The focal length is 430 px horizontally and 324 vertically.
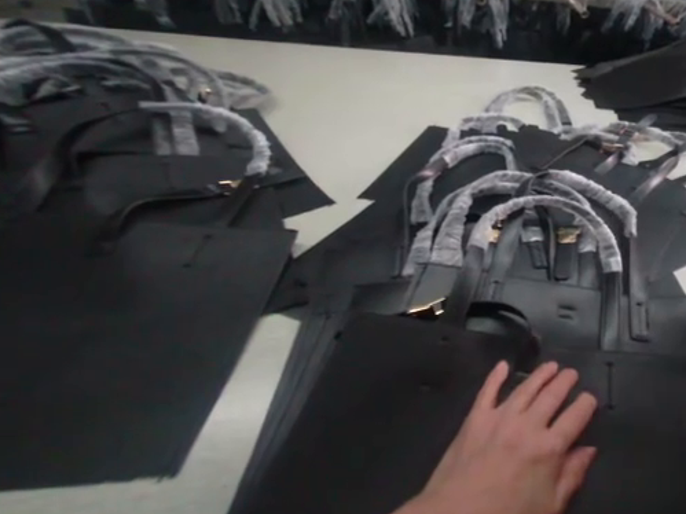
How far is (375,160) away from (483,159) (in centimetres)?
17.5

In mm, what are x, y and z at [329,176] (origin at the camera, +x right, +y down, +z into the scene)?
(-25, -155, 693)

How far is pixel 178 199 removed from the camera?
24.51 inches

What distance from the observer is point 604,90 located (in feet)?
2.716

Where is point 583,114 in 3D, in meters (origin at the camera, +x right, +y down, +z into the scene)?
(0.465, -0.387, 0.774)

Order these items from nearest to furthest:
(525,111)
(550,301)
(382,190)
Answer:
(550,301) → (382,190) → (525,111)

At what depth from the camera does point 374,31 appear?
1.183m

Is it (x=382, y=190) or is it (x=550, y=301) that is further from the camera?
(x=382, y=190)

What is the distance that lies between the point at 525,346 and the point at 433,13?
1597 mm

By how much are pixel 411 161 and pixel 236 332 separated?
377 millimetres

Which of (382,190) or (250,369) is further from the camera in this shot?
(382,190)

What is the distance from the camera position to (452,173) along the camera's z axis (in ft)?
2.106

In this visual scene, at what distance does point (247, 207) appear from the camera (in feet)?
2.091

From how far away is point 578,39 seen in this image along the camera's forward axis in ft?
4.451

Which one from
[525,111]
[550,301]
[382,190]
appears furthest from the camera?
[525,111]

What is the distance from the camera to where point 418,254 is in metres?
0.507

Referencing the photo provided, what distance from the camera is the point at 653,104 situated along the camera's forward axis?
0.711 metres

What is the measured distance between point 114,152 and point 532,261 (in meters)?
0.523

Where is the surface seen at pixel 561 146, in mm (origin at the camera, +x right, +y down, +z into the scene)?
(327, -226, 625)

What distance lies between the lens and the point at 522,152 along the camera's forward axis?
0.644 metres

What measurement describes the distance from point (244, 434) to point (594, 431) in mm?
270

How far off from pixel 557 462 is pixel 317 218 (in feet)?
1.415
